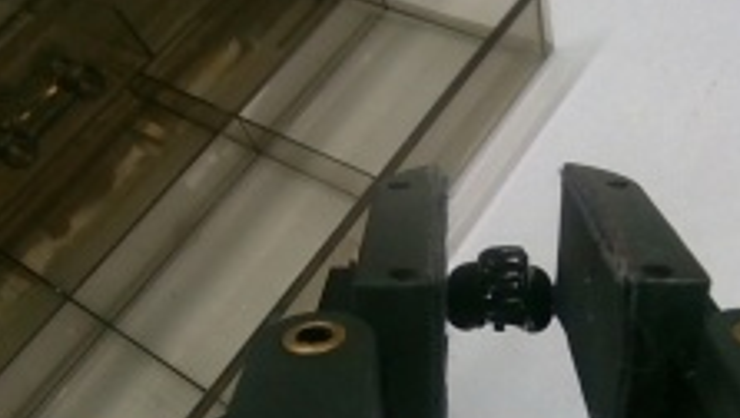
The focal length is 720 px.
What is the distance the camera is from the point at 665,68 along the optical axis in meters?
0.217

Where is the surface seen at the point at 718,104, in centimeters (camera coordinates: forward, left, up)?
(20.3, -10.2, 3.1)

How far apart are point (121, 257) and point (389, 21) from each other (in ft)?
0.399

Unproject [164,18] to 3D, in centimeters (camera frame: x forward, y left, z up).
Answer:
(23.0, 6.0, 5.6)

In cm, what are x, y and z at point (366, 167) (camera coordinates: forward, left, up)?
(23.1, 0.0, 1.3)

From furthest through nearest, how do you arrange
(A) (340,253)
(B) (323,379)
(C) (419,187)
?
(A) (340,253) → (C) (419,187) → (B) (323,379)

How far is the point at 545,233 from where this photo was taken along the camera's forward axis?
0.644ft

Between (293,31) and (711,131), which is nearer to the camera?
(711,131)

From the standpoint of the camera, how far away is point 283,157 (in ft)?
0.775

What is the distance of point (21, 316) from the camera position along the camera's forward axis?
23.5cm

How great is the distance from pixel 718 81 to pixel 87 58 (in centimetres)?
18.0

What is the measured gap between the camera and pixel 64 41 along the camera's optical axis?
8.15 inches

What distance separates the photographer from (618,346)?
0.080 metres

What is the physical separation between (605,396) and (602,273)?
0.60 inches

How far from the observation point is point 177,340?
21.4 cm

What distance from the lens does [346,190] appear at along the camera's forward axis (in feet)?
0.734

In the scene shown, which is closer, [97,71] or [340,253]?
[340,253]

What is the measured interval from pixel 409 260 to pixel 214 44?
8.37 inches

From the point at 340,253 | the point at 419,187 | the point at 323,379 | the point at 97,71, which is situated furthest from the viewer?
the point at 97,71

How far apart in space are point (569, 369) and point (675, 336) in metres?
0.097

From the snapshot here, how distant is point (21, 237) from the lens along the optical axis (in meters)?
0.252
